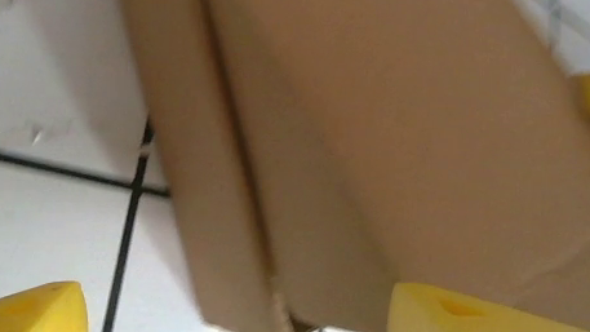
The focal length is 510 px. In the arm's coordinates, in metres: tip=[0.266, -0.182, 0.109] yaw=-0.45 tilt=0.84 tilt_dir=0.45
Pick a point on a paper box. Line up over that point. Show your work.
Paper box: pixel (360, 131)
Going straight down, the gripper lands at: (70, 259)
Offset right in the image: about 0.054 m
Offset up in the image: about 0.038 m
Image right, in the arm's axes = (cos(yaw), sin(yaw)) = (cos(-0.45), sin(-0.45)) = (0.900, -0.435)
Image up, in the arm's axes = (-sin(yaw), cos(yaw)) = (0.435, 0.900)
Move = offset right * image right + offset up * image up = 0.054 * (0.900, -0.435) + 0.038 * (0.435, 0.900) = (0.065, 0.011) m
New position = tip + move = (0.266, -0.182) + (0.065, 0.011) = (0.331, -0.171) m
Distance to move = sqrt(0.065^2 + 0.011^2) = 0.066 m
Already lined up (within 0.02 m)? 0.066 >= 0.02, so no
